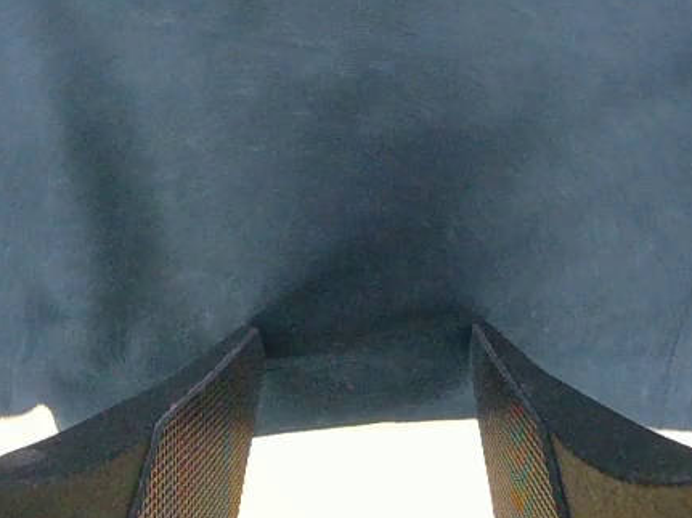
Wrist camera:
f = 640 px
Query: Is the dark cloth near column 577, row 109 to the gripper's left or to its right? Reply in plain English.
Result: Right, no doubt.
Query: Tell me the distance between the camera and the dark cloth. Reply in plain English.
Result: The camera is 128 mm from the dark cloth.
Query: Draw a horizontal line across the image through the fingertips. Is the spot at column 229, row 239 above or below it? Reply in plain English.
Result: The spot at column 229, row 239 appears above the fingertips in the image.
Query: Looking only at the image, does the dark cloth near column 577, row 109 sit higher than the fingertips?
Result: Yes.
